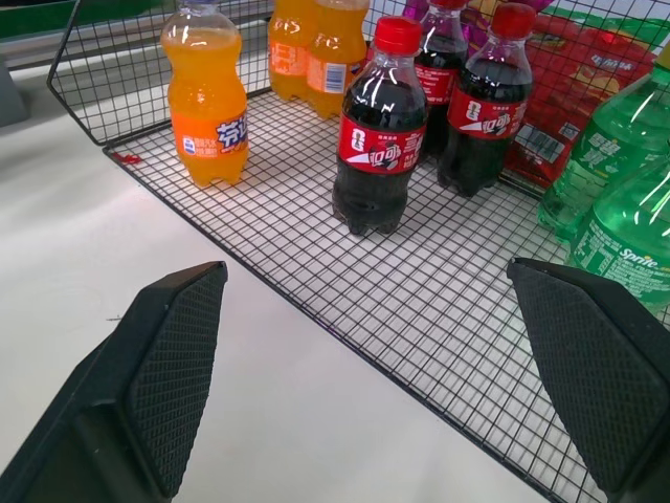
**In terms of distance to the camera, which is greater: the spot at (x=494, y=357) or the spot at (x=23, y=63)?**
the spot at (x=23, y=63)

**How far back from the spot at (x=195, y=402) is the spot at (x=61, y=190) along the optical axis?**
It's 269mm farther away.

**Does the gap between the lens and the spot at (x=395, y=302) exceed 600mm? True or false?**
False.

**Which sits in front relative to the camera, the spot at (x=545, y=299) or the spot at (x=265, y=288)?**
It's the spot at (x=545, y=299).

**The spot at (x=23, y=63) to the spot at (x=195, y=402), how far?**
464mm

